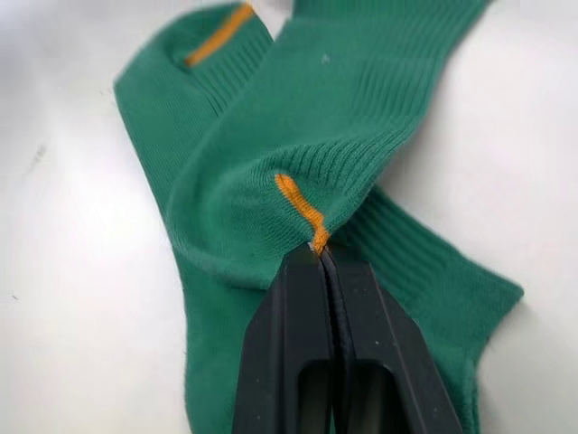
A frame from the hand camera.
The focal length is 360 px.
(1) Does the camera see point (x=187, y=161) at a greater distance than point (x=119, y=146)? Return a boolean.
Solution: False
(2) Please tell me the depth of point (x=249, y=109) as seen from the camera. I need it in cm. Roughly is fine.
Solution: 14 centimetres
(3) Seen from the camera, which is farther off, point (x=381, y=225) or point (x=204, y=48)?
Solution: Point (x=204, y=48)
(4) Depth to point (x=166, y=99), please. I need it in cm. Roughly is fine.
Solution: 16 centimetres
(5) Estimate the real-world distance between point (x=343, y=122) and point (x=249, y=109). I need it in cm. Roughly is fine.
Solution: 4 centimetres
